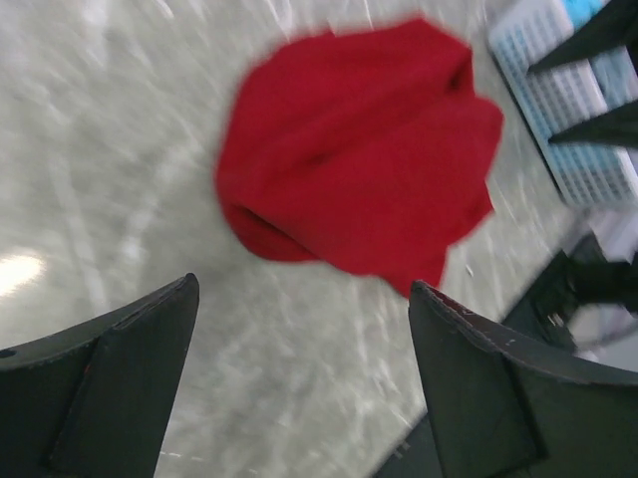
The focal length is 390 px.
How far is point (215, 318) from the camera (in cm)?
28.2
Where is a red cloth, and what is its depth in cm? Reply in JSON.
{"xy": [362, 139], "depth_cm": 28.4}
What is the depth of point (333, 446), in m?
0.318
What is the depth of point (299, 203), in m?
0.259
